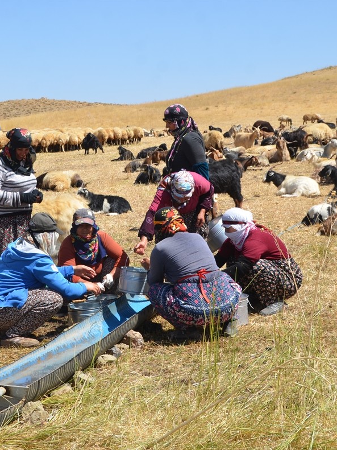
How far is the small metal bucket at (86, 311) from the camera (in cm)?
530.5
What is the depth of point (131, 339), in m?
5.035
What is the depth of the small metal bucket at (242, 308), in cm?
520.3
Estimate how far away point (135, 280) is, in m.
5.363
